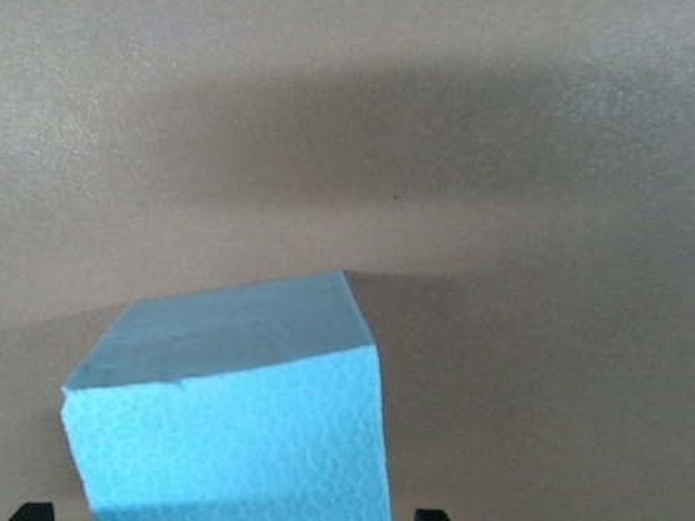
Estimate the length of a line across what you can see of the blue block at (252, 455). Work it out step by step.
True size ≈ 5.4 cm
Edges: (80, 476), (383, 440)
Size in the image = √((383 - 80)² + (476 - 440)²) = 305 px
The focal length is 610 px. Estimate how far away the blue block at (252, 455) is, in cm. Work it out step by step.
Depth = focal length · true size / size in the image = 610 · 5.4 / 305 = 10.8 cm
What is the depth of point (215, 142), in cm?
15.1
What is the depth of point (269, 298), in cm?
14.4
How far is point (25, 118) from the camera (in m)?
0.15
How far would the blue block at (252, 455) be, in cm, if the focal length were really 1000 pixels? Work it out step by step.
Depth = focal length · true size / size in the image = 1000 · 5.4 / 305 = 17.7 cm
